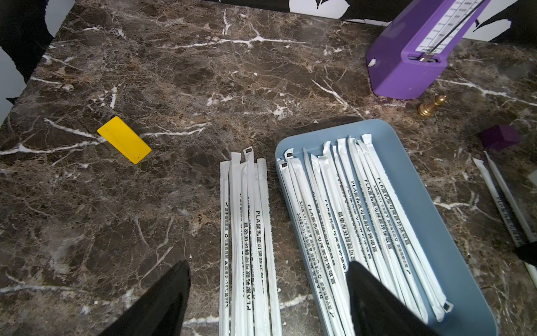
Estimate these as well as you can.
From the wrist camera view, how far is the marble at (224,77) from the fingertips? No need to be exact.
I'd put it at 12in.
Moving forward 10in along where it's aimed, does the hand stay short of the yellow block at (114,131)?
No
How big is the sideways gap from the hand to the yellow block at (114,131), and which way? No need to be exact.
For the yellow block at (114,131): 8in left.
